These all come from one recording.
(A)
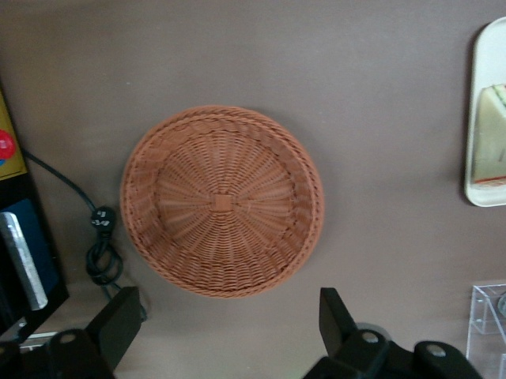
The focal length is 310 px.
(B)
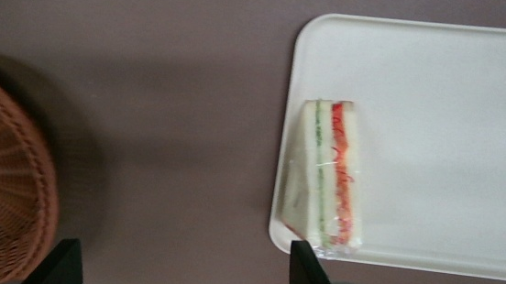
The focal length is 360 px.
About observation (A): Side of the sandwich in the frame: right.
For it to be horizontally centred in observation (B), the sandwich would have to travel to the left.
